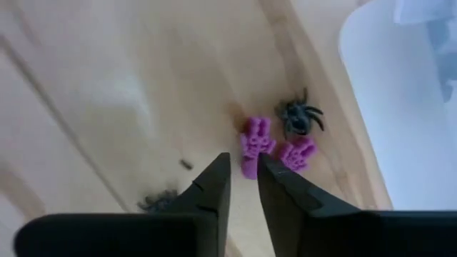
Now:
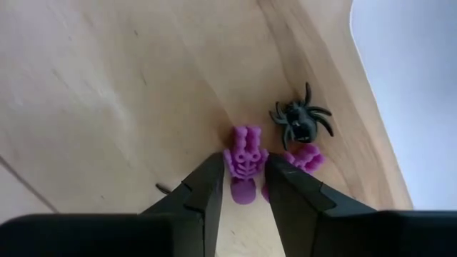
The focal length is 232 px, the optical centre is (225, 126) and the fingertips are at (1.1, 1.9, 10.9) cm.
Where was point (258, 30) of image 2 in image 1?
[269, 43]
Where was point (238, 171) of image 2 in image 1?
[250, 151]
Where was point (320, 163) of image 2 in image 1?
[313, 152]
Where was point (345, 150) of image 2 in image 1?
[333, 143]
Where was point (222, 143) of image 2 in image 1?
[237, 131]
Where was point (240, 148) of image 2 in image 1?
[253, 133]
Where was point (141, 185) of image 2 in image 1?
[169, 161]
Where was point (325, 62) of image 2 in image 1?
[320, 72]
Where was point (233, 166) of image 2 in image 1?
[247, 146]
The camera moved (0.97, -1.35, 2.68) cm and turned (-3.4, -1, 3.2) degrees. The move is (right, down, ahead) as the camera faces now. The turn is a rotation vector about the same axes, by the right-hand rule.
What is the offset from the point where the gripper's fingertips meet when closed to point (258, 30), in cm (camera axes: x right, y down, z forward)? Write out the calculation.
In image 1: (269, 43)
Lens distortion: small
Without the rotation = (269, 43) rotated by (3.4, 1, -3.2) degrees = (269, 24)
Parallax in x = 269 - 258 = 11 px
Pixels from centre = 269 - 225 = 44 px
Depth = (focal length * move right - pixels from centre * move ahead) / parallax = (232 * 0.97 - 44 * 2.68) / 11 = (225.04 - 117.92) / 11 = 107.12 / 11 = 9.7 cm
Right of the camera = (x - centre x) * depth / focal length = (258 - 225) * 9.7 / 232 = 1.4 cm
Down from the camera = (y - centre y) * depth / focal length = (30 - 126) * 9.7 / 232 = -4.0 cm
Offset = (right, down, depth) - fingertips = (1.4, -4.0, 9.7) - (1.1, 1.9, 10.9) = (0.3, -5.9, -1.2) cm
Between the fingers? no
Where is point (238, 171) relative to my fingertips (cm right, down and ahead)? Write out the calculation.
In image 1: (250, 151)
Lens distortion: small
Without the rotation = (250, 151) rotated by (3.4, 1, -3.2) degrees = (255, 136)
Parallax in y = 136 - 171 = -35 px
Pixels from centre = 136 - 126 = 10 px
Depth = (focal length * move down - pixels from centre * move ahead) / parallax = (232 * (-1.35) - 10 * 2.68) / (-35) = (-313.2 - 26.8) / (-35) = -340 / (-35) = 9.7 cm
Right of the camera = (x - centre x) * depth / focal length = (238 - 225) * 9.7 / 232 = 0.5 cm
Down from the camera = (y - centre y) * depth / focal length = (171 - 126) * 9.7 / 232 = 1.9 cm
Offset = (right, down, depth) - fingertips = (0.5, 1.9, 9.7) - (1.1, 1.9, 10.9) = (-0.6, 0.0, -1.2) cm
Between the fingers? yes
